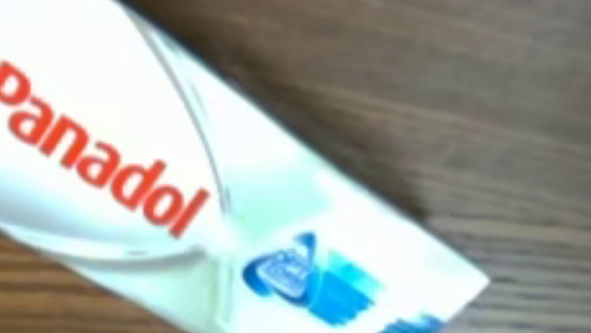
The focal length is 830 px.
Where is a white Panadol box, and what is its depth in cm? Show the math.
Position in the image: (88, 139)
Opposite edges: (133, 297), (259, 108)
Size in pixels = √((259 - 133)² + (297 - 108)²) = 227 px
Actual size ≈ 4.7 cm
Distance from the camera = focal length × actual size / size in pixels = 830 × 4.7 / 227 = 17.2 cm
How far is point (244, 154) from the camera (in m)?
0.163
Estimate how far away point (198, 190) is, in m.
0.165
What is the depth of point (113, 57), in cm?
15.2
